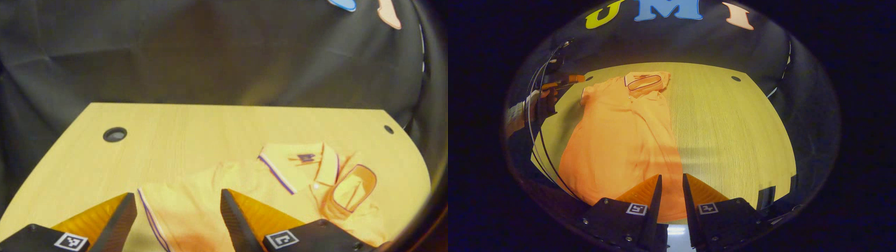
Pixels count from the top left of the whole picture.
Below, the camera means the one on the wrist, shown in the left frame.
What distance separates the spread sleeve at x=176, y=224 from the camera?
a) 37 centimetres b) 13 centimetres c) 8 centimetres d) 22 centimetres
d
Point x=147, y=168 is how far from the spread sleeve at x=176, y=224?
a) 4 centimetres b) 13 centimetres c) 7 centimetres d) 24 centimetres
b
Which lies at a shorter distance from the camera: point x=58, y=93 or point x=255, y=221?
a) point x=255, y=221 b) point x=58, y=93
a
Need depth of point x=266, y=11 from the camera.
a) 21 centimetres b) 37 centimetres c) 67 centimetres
b
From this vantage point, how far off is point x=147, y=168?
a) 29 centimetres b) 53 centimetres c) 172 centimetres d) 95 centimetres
a
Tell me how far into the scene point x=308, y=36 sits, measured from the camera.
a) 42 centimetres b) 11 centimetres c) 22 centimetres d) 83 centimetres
a
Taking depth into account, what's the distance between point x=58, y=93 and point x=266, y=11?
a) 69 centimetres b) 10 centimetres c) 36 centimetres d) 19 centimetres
a
